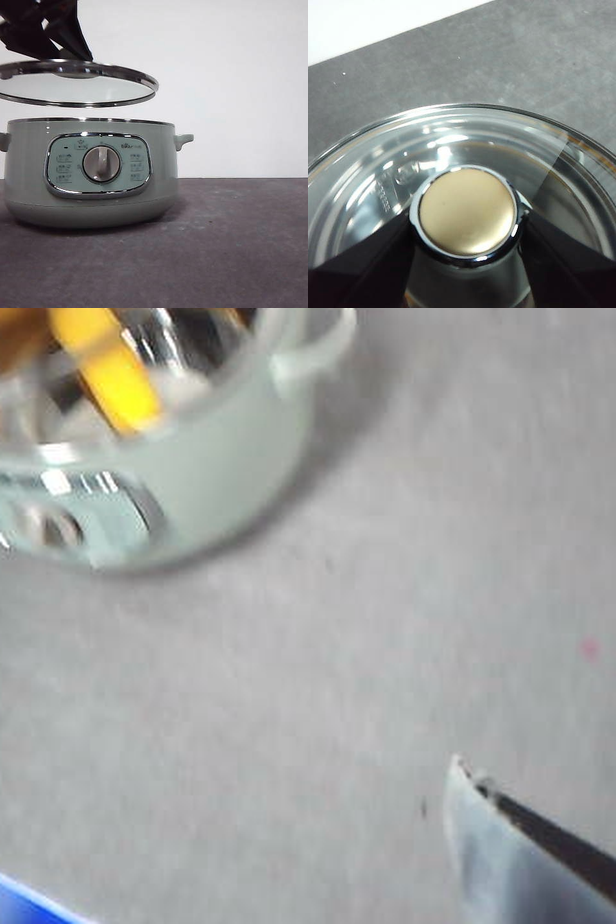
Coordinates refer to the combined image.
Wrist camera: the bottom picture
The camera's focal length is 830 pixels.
(1) Under 0.3 m from the camera, the spot at (x=506, y=621)?
Solution: no
(2) How far apart, point to point, are the spot at (x=28, y=540) and the spot at (x=53, y=773), in m?
Solution: 0.138
(3) Checking: how far is the spot at (x=506, y=621) from the corn at (x=104, y=363), in m?
Solution: 0.290
(4) In this picture, how far from the camera is the corn at (x=104, y=363), in m?
Solution: 0.508
